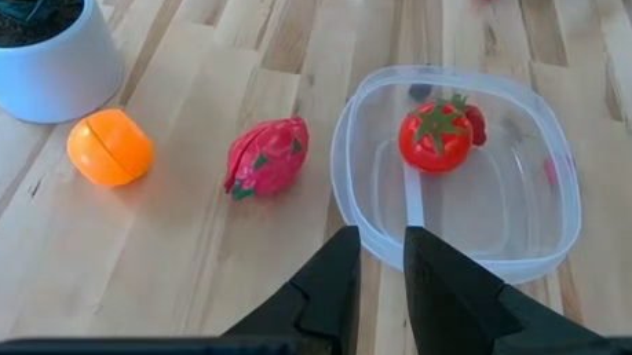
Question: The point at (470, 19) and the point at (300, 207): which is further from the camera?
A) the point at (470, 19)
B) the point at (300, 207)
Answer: A

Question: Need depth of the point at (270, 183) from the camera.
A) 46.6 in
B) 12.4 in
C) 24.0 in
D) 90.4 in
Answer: B

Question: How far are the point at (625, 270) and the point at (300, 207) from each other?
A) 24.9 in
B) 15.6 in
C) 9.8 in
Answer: C

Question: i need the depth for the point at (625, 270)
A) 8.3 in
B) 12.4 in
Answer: B

